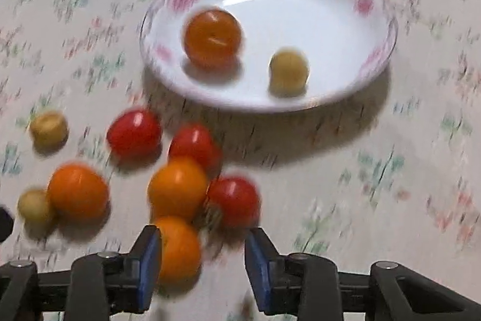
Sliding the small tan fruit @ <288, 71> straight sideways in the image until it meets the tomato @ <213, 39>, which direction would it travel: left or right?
Left

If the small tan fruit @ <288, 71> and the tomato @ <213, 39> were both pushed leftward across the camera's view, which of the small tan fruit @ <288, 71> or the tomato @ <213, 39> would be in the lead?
The tomato

